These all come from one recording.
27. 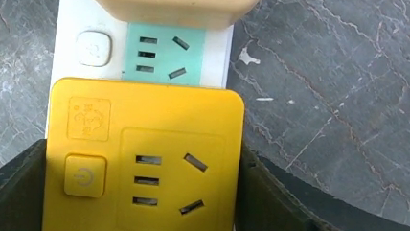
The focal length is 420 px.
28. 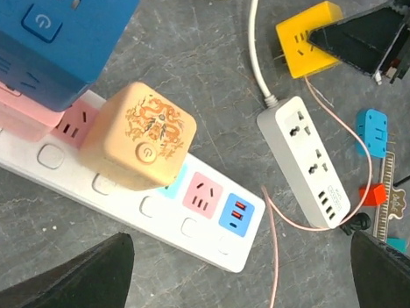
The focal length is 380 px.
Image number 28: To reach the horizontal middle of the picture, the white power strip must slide left.
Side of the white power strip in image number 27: left.
